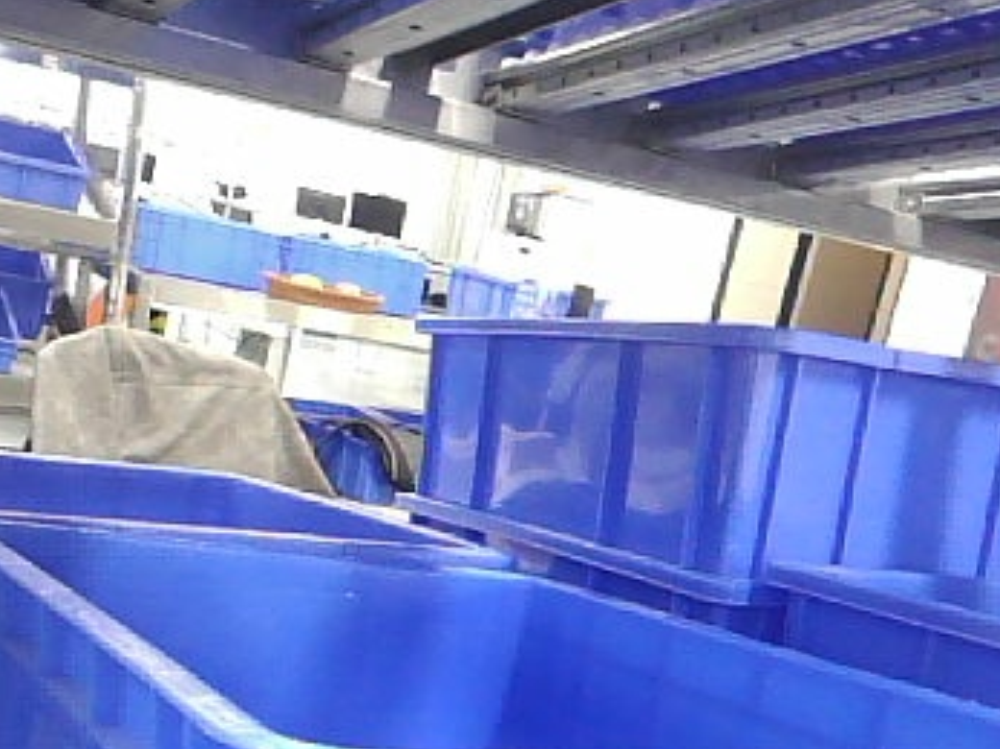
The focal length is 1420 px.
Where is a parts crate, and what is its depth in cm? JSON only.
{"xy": [721, 450], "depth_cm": 87.4}
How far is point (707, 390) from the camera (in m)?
0.881
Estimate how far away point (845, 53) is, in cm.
94.7
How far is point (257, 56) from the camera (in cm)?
101.1
